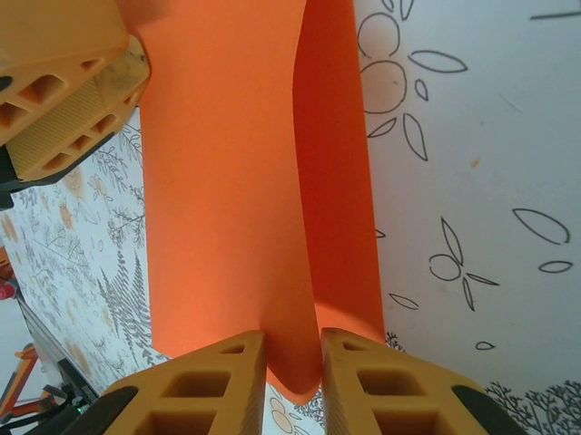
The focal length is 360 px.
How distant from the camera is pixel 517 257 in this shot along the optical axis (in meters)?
0.068

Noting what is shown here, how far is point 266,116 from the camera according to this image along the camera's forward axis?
95mm

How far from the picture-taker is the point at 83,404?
1.335ft

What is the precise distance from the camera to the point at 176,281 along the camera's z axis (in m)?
0.146

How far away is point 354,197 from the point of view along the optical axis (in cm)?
8.7

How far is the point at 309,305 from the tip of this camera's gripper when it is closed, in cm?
1.1

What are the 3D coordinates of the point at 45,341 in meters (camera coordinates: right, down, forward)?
(-0.359, 0.182, 0.518)

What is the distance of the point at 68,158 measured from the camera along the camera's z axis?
0.456ft

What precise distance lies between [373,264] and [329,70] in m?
0.048

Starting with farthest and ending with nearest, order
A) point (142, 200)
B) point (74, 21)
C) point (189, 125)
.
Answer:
point (142, 200) → point (189, 125) → point (74, 21)

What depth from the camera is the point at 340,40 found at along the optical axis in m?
0.077

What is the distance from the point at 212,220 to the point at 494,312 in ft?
0.279

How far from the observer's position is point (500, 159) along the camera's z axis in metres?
0.065

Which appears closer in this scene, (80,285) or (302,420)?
(302,420)

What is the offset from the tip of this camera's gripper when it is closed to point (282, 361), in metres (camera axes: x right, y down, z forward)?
(-0.003, 0.007, 0.007)

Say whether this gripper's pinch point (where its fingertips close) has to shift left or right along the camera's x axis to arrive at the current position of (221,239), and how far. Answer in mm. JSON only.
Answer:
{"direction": "left", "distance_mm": 24}

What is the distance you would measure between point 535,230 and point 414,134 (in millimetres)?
29

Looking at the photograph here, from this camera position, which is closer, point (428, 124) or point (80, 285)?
point (428, 124)

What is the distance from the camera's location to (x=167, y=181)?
0.447 ft

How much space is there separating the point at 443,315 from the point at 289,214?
0.046 meters

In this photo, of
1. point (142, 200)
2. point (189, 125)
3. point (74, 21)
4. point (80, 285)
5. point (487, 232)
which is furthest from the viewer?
point (80, 285)

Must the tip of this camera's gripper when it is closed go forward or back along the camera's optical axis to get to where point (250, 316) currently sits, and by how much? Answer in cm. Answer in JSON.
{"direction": "forward", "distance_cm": 2.0}

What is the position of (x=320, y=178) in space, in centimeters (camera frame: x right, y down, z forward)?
(0.7, -1.0, 9.0)

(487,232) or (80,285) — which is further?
(80,285)

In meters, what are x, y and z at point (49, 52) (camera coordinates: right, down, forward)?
(-0.060, -0.041, 0.088)

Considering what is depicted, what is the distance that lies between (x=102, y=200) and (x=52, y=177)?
0.201 feet

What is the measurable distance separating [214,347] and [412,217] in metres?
0.053
